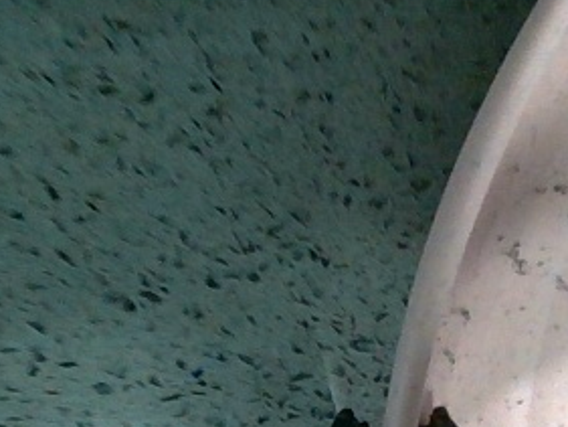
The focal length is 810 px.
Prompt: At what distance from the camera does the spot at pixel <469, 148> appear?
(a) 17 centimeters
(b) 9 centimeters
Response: (b) 9 centimeters

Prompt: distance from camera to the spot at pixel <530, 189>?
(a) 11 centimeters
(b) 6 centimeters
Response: (a) 11 centimeters

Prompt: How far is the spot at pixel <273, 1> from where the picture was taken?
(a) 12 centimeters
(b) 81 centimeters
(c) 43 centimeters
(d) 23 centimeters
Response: (a) 12 centimeters

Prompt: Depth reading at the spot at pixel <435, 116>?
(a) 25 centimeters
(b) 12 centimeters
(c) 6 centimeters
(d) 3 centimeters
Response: (b) 12 centimeters

